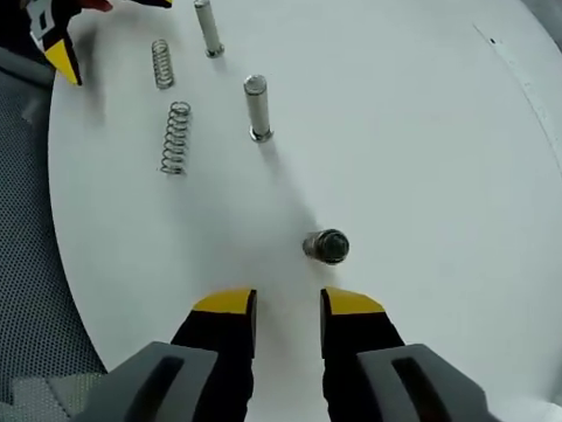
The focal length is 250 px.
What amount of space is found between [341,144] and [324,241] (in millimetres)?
93

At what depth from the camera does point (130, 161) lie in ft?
0.537

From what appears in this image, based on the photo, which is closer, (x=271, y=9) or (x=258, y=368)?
(x=258, y=368)

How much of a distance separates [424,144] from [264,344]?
0.190m

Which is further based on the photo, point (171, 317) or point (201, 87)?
point (201, 87)

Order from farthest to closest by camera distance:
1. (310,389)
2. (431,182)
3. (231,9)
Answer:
(231,9) → (431,182) → (310,389)

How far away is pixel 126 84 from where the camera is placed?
174 millimetres

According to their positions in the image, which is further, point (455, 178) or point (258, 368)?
point (455, 178)

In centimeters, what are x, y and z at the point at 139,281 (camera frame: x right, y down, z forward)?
(-10.0, 5.3, 15.1)

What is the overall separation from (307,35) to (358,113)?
0.094 metres

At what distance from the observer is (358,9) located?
0.640 feet

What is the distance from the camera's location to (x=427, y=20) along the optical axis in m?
0.200

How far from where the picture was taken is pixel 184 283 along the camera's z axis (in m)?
0.152

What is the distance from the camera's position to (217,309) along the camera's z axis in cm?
8.9

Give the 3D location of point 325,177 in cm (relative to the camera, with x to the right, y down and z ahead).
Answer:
(3.0, -2.3, 16.4)

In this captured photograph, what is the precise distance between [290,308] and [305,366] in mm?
46

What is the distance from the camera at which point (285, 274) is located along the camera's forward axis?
15.4 centimetres

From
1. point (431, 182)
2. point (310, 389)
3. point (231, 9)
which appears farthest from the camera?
point (231, 9)

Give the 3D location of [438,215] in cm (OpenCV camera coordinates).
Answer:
(12.0, 0.7, 16.2)

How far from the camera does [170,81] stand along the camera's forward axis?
6.78 inches

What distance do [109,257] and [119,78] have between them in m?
0.166

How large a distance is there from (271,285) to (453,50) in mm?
317

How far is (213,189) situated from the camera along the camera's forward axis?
162 mm
